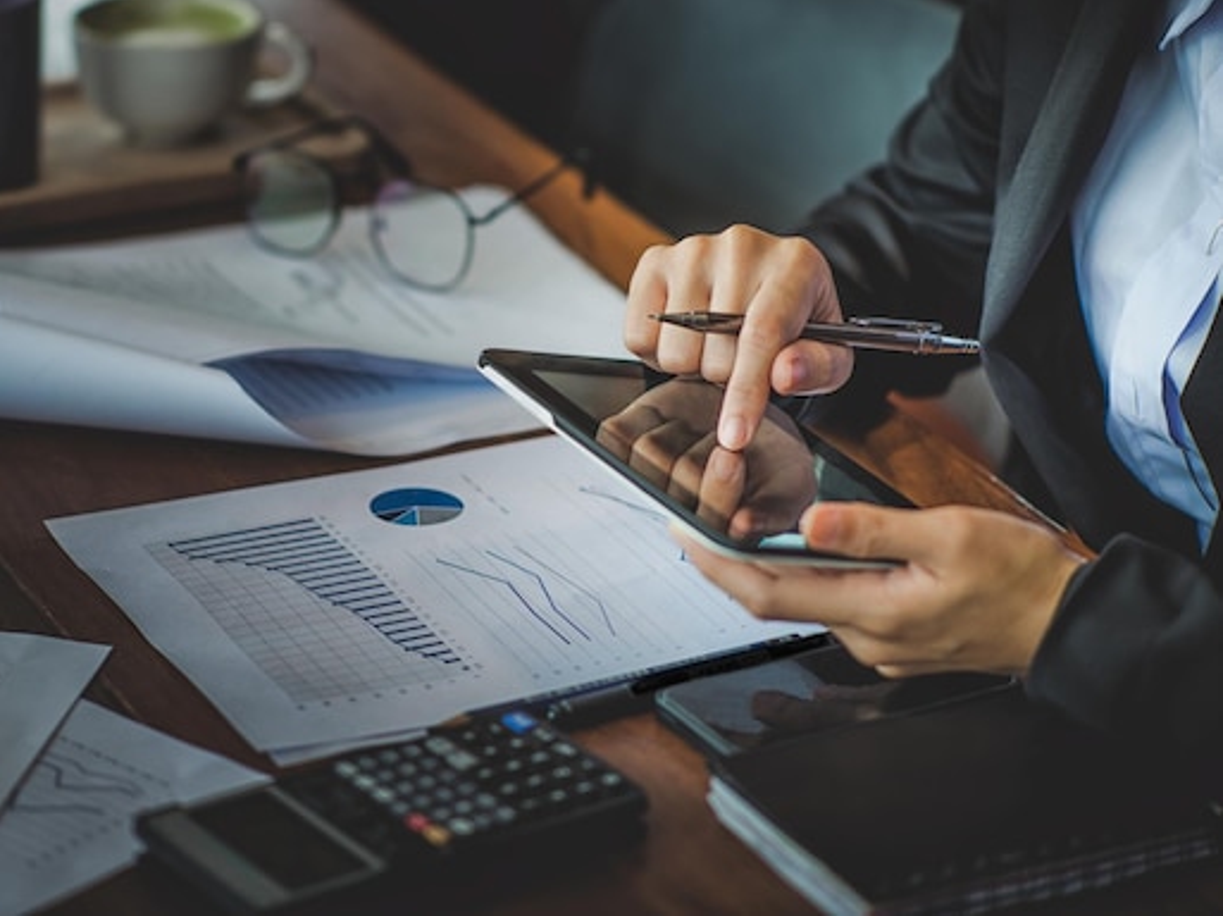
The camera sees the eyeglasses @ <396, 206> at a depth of 146.8 cm.
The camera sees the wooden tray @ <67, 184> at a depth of 145.2 cm.
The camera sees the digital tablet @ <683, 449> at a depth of 112.6 cm.
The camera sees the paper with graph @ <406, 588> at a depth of 114.1 cm.
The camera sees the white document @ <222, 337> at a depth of 128.6 cm.
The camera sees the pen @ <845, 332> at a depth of 120.6 cm.
